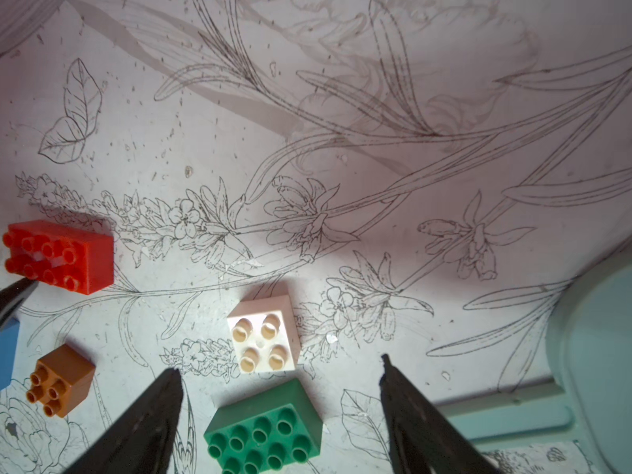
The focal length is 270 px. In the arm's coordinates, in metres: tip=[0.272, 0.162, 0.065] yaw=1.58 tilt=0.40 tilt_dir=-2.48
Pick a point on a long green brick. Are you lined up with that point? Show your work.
Long green brick: at (263, 433)
Where the gripper would land: (306, 311)
Error right in the image ≈ -0.020 m
Error up in the image ≈ -0.058 m
Image right, in the arm's axes = (cos(yaw), sin(yaw)) = (cos(1.58), sin(1.58)) = (-0.009, 1.000)
Image up, in the arm's axes = (-sin(yaw), cos(yaw)) = (-1.000, -0.009)
Move = error right · image right + error up · image up = -0.020 · (-0.009, 1.000) + (-0.058) · (-1.000, -0.009) = (0.058, -0.019) m
Target = tip + move = (0.272, 0.162) + (0.058, -0.019) = (0.330, 0.143) m
Distance to move = √(0.058² + (-0.019)²) = 0.061 m
Lined up (within 0.02 m)? 0.061 ≥ 0.02, so no
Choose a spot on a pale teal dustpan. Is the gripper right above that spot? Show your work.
Pale teal dustpan: at (595, 384)
Where the gripper would land: (306, 311)
Error right in the image ≈ 0.129 m
Error up in the image ≈ -0.014 m
Image right, in the arm's axes = (cos(yaw), sin(yaw)) = (cos(1.58), sin(1.58)) = (-0.009, 1.000)
Image up, in the arm's axes = (-sin(yaw), cos(yaw)) = (-1.000, -0.009)
Move = error right · image right + error up · image up = 0.129 · (-0.009, 1.000) + (-0.014) · (-1.000, -0.009) = (0.013, 0.129) m
Target = tip + move = (0.272, 0.162) + (0.013, 0.129) = (0.285, 0.291) m
Distance to move = √(0.013² + 0.129²) = 0.130 m
Lined up (within 0.02 m)? 0.130 ≥ 0.02, so no
